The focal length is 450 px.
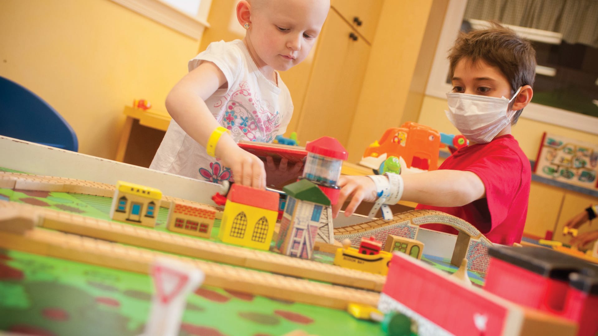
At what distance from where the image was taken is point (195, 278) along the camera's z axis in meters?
0.29

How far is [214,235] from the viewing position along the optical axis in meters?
0.70

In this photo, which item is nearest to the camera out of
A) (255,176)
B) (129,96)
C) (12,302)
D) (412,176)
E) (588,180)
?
(12,302)

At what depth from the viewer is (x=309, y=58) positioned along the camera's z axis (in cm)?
266

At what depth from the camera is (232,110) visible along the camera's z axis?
1.26m

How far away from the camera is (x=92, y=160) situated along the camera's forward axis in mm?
843

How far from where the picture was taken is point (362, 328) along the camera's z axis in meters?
0.49

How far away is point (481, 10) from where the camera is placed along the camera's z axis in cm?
361

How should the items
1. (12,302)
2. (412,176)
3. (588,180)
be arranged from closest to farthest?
1. (12,302)
2. (412,176)
3. (588,180)

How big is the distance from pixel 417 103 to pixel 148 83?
2136 millimetres

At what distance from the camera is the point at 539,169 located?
329 cm

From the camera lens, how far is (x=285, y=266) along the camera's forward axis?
59cm

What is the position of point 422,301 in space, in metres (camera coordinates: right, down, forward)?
(0.14, 0.15, 0.50)

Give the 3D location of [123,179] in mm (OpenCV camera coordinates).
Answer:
(-335, 22, 860)

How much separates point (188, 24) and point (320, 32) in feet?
2.52

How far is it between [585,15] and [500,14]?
22.8 inches

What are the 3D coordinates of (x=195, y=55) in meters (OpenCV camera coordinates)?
(-0.60, -0.65, 2.60)

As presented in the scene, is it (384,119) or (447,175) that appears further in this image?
(384,119)

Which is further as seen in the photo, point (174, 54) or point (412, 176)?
point (174, 54)

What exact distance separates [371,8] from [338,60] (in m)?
0.58

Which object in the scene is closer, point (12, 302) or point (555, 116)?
point (12, 302)

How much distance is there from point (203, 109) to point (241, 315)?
0.56m

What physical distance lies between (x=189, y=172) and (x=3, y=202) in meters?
0.78
